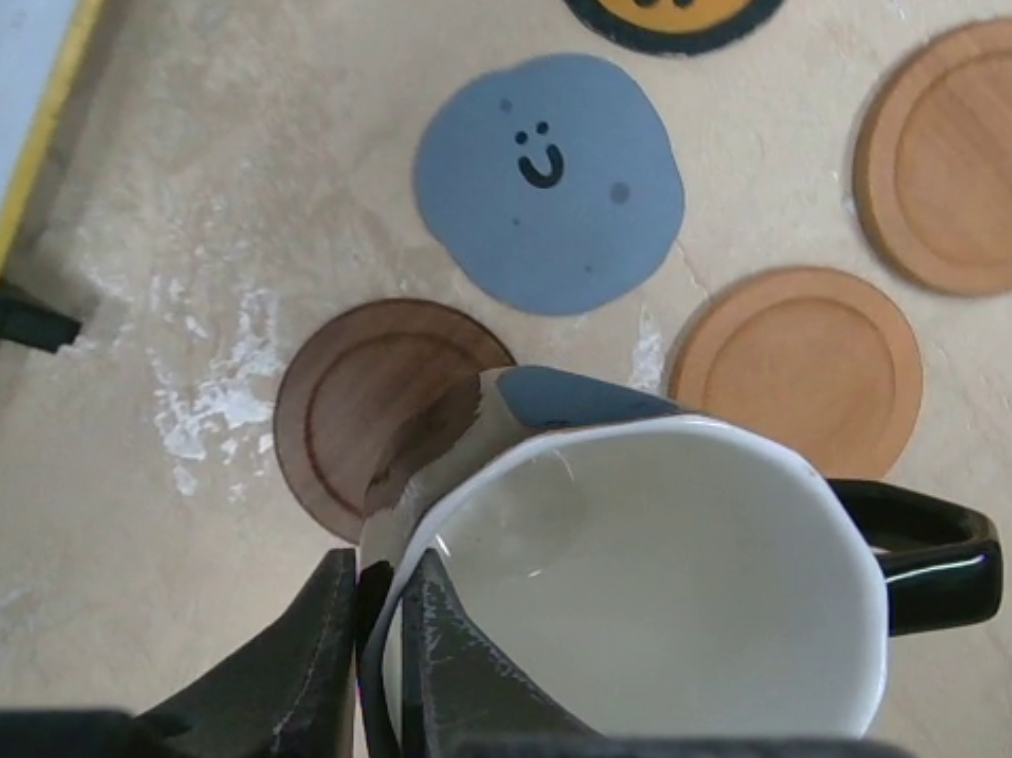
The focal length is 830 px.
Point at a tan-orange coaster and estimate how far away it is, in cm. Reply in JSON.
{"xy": [979, 140], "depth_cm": 27.4}
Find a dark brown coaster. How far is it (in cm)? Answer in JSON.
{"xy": [382, 363], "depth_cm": 28.1}
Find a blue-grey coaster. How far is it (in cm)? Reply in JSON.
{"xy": [545, 176], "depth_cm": 27.4}
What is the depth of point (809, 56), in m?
0.271
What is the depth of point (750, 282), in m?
0.283
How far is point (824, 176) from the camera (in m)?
0.280
